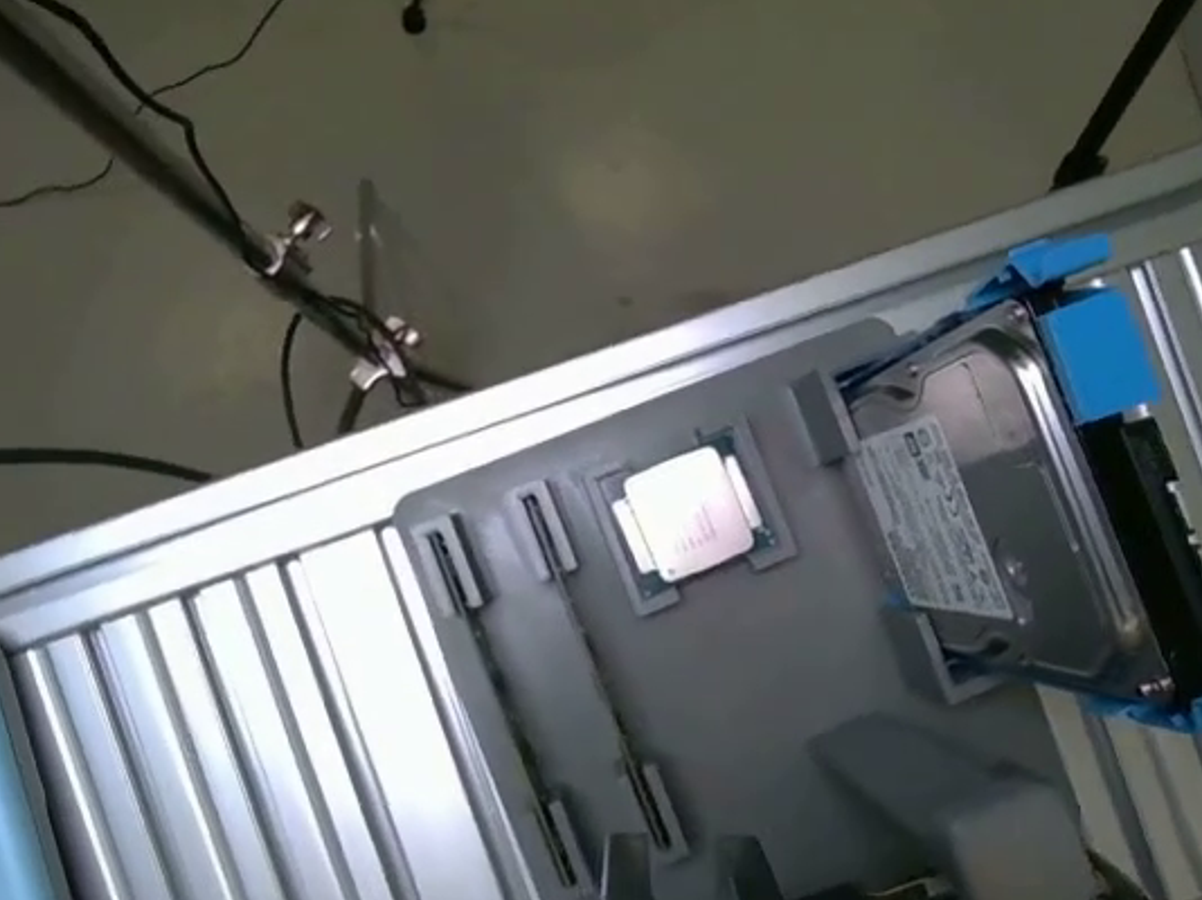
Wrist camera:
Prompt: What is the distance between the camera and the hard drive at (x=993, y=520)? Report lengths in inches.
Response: Looks like 9.3 inches.

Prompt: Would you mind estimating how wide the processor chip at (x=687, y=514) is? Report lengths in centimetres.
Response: 5.0 centimetres, roughly.

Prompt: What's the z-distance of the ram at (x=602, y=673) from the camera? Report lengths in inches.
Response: Close to 13.3 inches.

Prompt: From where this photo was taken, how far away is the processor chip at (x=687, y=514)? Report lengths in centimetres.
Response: 32.8 centimetres or so.

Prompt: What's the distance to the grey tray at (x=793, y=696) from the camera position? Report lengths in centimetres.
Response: Somewhere near 34.1 centimetres.

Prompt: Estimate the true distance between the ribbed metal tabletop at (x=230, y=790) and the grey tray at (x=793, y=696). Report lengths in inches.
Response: That's roughly 8.6 inches.

